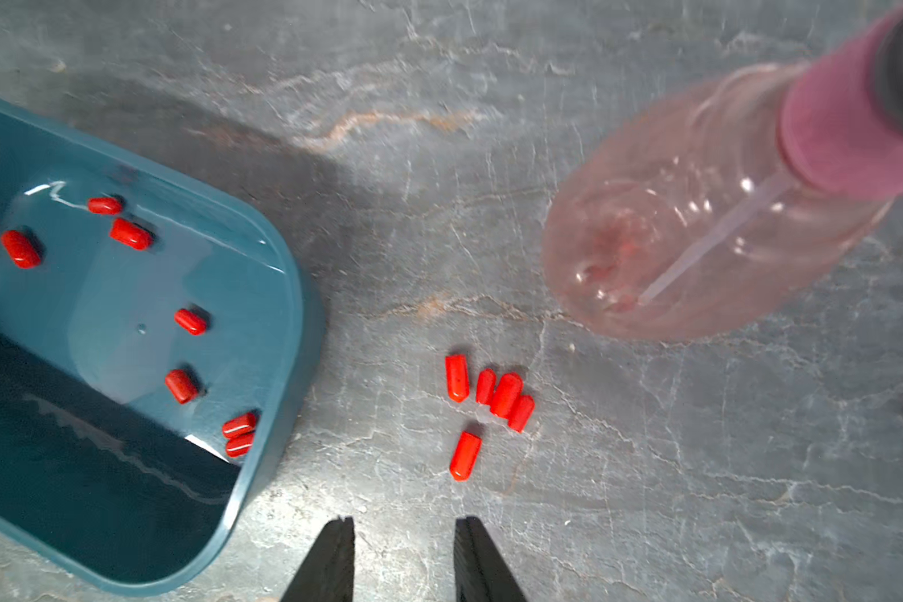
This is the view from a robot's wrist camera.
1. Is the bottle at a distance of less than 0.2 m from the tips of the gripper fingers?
Yes
